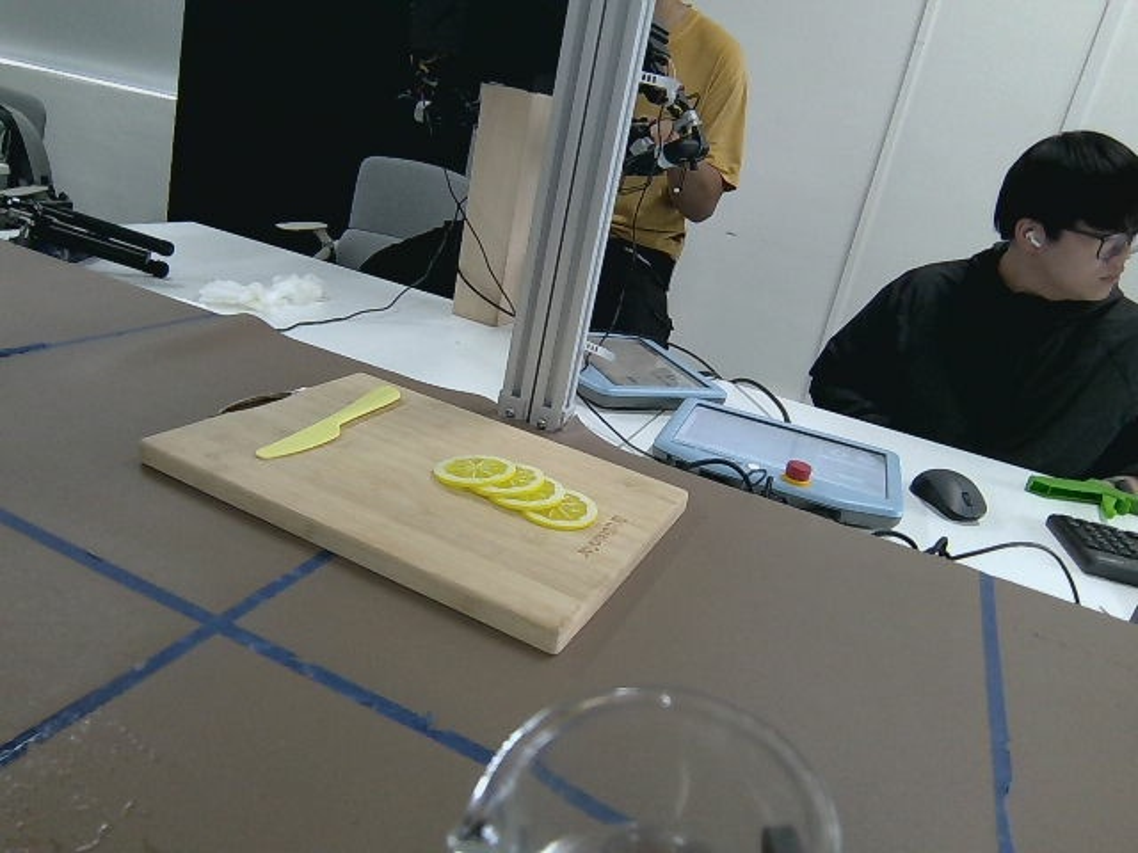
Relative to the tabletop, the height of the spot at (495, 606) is 15 mm.
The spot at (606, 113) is 282 mm above the tabletop.
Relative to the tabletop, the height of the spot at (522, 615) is 16 mm.
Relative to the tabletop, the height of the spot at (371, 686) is 0 mm.
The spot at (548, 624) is 17 mm above the tabletop.
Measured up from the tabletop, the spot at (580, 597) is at 18 mm.
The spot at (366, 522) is 18 mm above the tabletop.
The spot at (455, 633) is 0 mm above the tabletop.
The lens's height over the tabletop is 283 mm.
